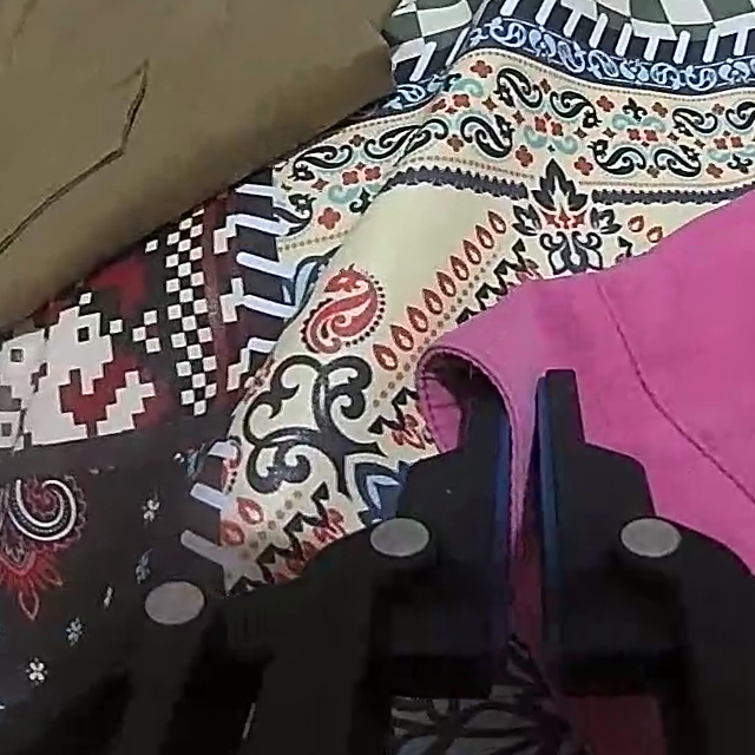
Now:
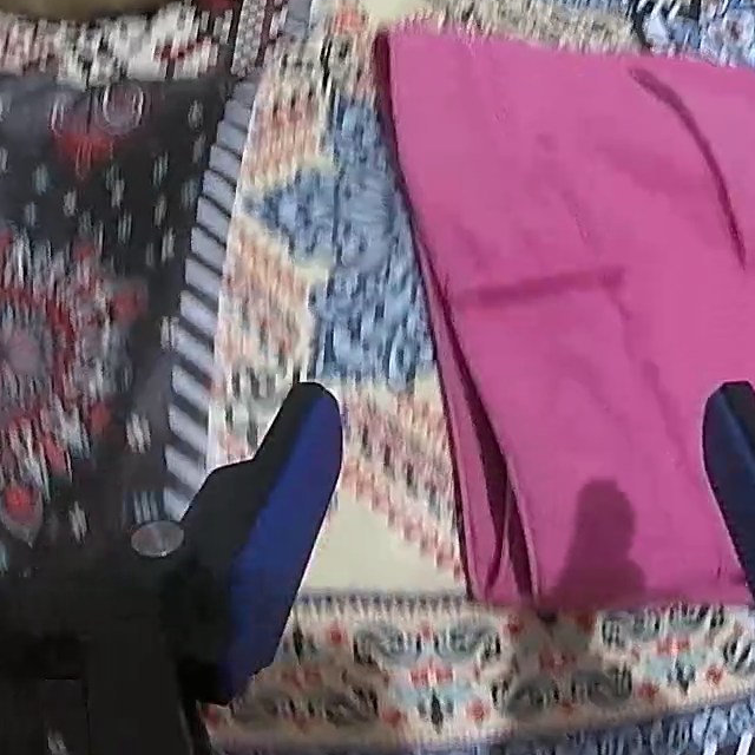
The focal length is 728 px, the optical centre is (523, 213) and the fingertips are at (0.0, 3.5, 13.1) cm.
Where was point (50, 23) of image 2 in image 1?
out of view
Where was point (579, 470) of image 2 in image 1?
out of view
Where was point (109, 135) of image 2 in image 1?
[44, 548]
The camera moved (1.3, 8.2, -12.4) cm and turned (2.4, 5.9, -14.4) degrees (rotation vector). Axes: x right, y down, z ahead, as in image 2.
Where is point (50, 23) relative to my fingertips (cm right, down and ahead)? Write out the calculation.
Match in image 1: out of view, so can't triangulate
Depth ≈ 24.9 cm
Right of the camera ≈ -19.8 cm
Down from the camera ≈ -8.0 cm
From the fingertips = (right, down, depth) - fingertips = (-19.8, -8.0, 24.9) - (0.0, 3.5, 13.1) = (-19.8, -11.5, 11.8) cm
Is that point where the fingertips would close? no
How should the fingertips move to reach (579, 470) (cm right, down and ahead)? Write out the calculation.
Match in image 1: out of view, so can't triangulate
Depth ≈ 16.1 cm
Right of the camera ≈ 1.3 cm
Down from the camera ≈ 5.9 cm
From the fingertips = (right, down, depth) - fingertips = (1.3, 5.9, 16.1) - (0.0, 3.5, 13.1) = (1.3, 2.4, 3.0) cm
Is that point where the fingertips would close? no
